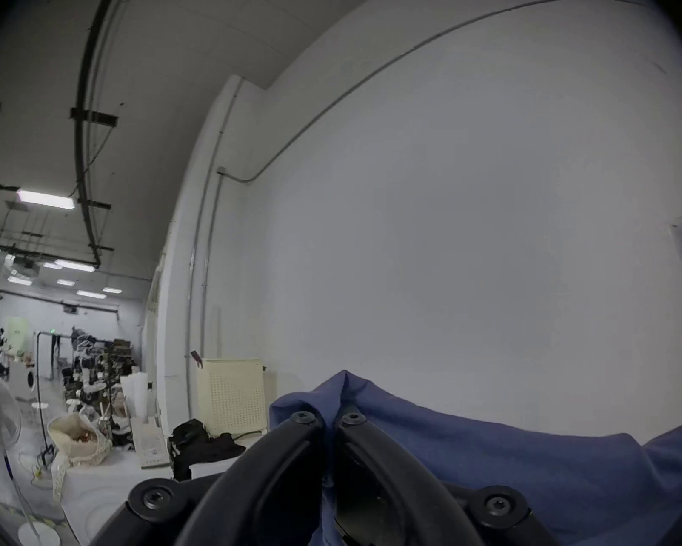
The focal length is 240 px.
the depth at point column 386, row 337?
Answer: 980mm
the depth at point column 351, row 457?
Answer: 67mm
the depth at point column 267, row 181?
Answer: 2079mm
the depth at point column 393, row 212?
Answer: 1082mm
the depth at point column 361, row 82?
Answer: 1465mm
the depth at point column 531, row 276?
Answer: 643mm
